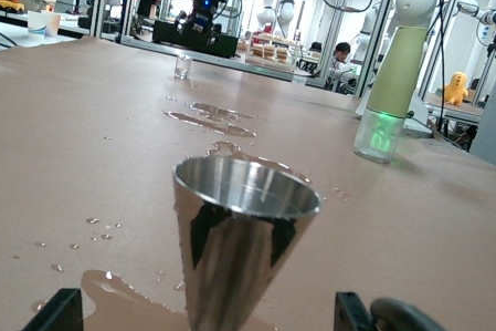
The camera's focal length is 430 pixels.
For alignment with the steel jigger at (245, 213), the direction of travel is right.
